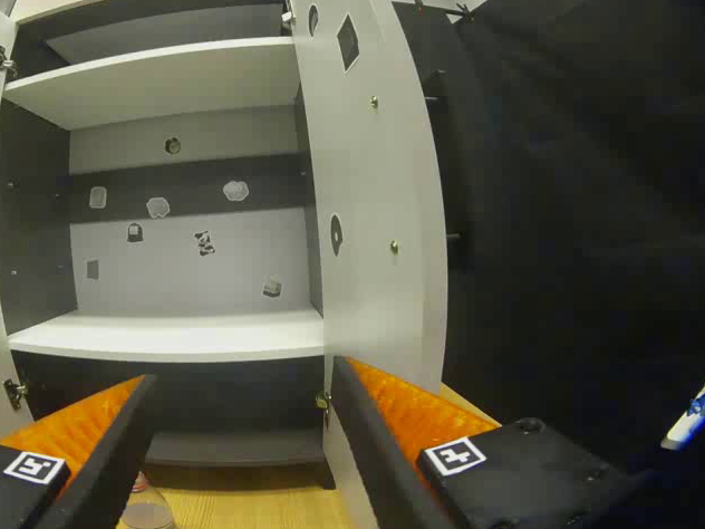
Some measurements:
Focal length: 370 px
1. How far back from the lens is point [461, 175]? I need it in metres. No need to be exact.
1.04
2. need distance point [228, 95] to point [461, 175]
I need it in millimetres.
740
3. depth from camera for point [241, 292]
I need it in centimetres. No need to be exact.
73
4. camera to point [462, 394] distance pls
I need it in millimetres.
1122
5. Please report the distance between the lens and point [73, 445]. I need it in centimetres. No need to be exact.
7
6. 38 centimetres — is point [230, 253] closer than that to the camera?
No
